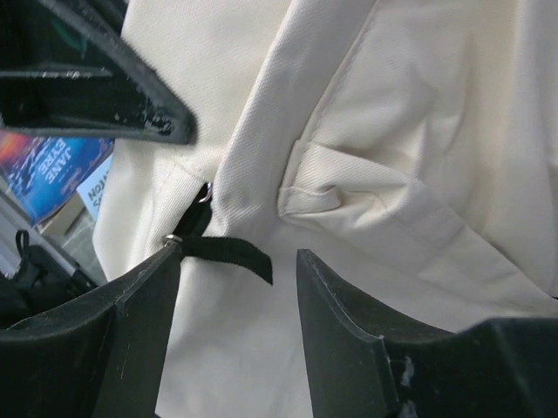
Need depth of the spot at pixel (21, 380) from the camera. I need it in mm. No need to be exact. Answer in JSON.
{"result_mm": 49}
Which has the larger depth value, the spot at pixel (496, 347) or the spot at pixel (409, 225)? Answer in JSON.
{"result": "spot at pixel (409, 225)"}
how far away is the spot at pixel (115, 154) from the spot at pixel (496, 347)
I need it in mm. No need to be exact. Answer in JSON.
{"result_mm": 164}
